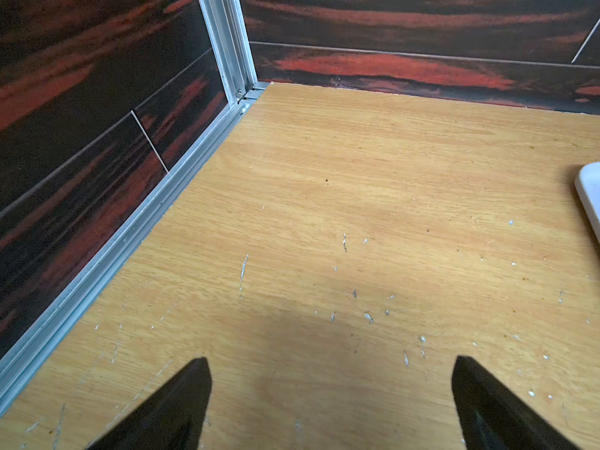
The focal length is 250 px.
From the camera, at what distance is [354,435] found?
141mm

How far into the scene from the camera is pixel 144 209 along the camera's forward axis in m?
0.32

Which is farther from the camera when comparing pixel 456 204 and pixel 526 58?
pixel 526 58

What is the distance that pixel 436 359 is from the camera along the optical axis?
6.15 inches

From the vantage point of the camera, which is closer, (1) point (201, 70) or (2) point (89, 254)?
(2) point (89, 254)

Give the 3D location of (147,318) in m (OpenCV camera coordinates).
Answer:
(-0.112, 0.066, 0.201)

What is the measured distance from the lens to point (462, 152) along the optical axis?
273mm

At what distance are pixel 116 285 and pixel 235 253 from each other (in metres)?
0.10

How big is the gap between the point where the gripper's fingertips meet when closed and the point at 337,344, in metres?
0.08

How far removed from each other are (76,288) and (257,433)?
0.22 m

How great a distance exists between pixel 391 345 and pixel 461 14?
35.7 centimetres

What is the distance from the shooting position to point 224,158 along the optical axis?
30.8cm

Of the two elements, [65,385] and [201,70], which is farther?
[201,70]

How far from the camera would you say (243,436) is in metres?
0.15

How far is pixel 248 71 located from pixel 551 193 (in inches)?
16.89

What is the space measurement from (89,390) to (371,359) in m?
0.18

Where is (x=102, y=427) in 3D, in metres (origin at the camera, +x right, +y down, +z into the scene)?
(-0.117, 0.113, 0.163)

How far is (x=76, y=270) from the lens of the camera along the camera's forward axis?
273mm

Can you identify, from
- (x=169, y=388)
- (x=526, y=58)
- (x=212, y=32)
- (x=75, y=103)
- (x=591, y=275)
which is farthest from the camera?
(x=212, y=32)

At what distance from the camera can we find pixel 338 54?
1.172 ft

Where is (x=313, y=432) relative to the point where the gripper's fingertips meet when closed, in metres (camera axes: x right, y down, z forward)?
(-0.002, 0.061, 0.051)

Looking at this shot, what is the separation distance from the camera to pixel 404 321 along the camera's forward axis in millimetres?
173

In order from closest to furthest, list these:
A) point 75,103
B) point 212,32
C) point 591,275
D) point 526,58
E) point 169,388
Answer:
1. point 169,388
2. point 591,275
3. point 75,103
4. point 526,58
5. point 212,32

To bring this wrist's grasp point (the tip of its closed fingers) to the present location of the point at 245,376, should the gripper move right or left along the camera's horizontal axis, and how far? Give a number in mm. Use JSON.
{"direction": "left", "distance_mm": 45}

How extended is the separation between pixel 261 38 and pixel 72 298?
370 mm

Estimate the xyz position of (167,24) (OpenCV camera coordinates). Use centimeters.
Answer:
(-16.4, -23.7, 34.1)

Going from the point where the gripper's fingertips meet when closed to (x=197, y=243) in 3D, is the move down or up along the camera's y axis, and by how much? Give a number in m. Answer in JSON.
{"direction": "up", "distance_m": 0.036}
